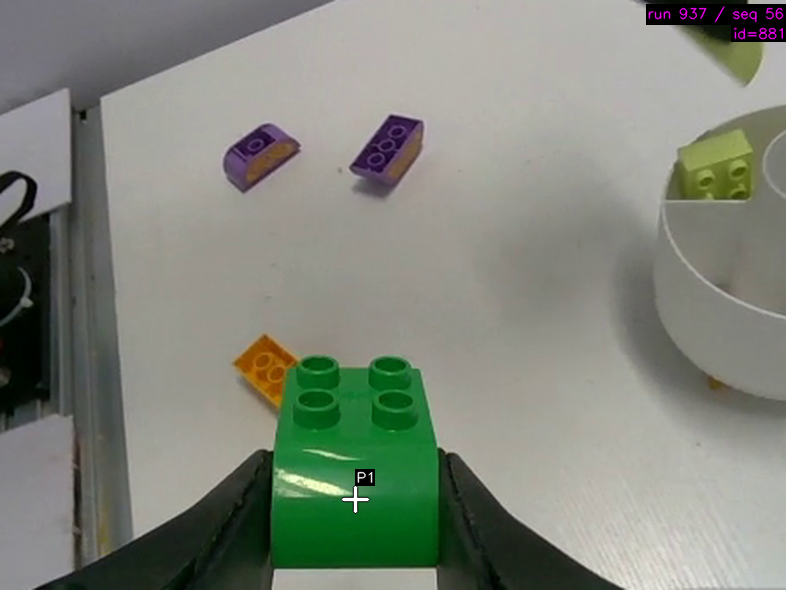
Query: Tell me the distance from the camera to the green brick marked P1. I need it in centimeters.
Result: 12.7 cm
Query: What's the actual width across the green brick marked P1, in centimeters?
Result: 3.1 cm
